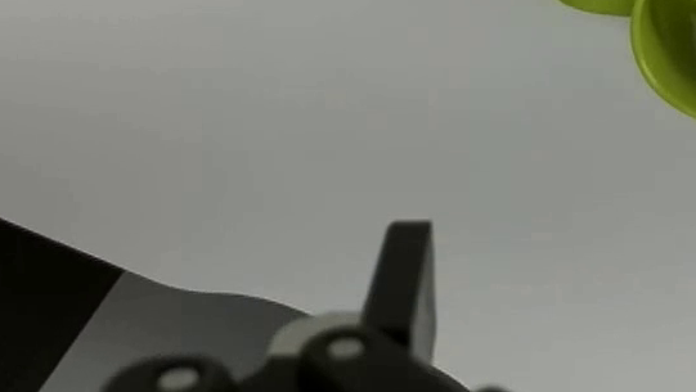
Relative to the camera, the spot at pixel (475, 175) sits at a depth of 52.8 cm.
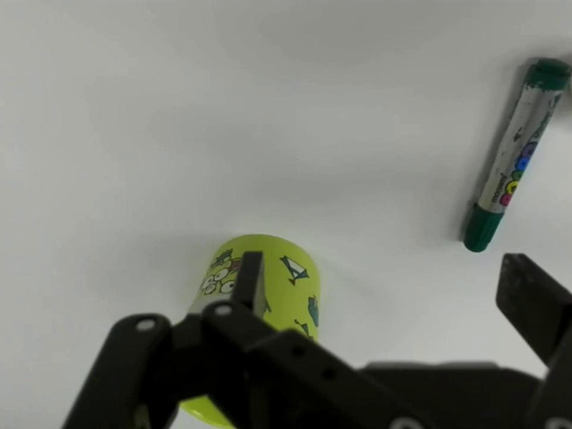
Relative to the camera, the spot at pixel (296, 67) sits at a depth of 23.6 cm.
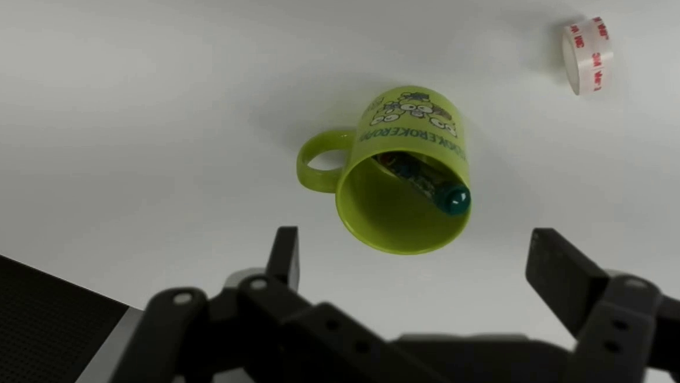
Relative to the camera, the dark greenish marker @ (426, 181) sits at a depth of 26.2 cm.
